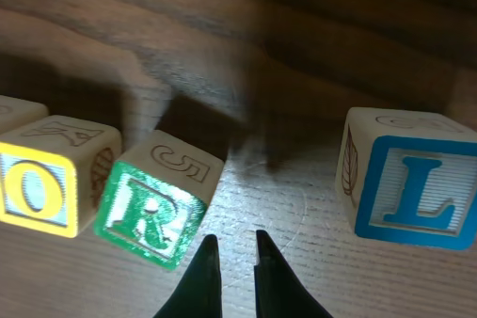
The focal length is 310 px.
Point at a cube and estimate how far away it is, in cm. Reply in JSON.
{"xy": [53, 157], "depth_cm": 9.0}
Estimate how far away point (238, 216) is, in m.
0.122
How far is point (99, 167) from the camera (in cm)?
10.3
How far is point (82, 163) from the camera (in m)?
0.093
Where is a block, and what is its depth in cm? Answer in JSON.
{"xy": [421, 166], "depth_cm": 7.4}
